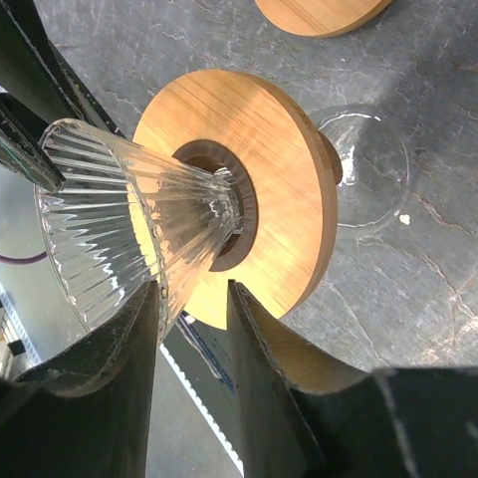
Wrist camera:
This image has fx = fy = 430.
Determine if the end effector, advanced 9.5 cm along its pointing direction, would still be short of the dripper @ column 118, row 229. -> No.
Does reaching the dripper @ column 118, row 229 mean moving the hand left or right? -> The dripper @ column 118, row 229 is positioned to the gripper's left.
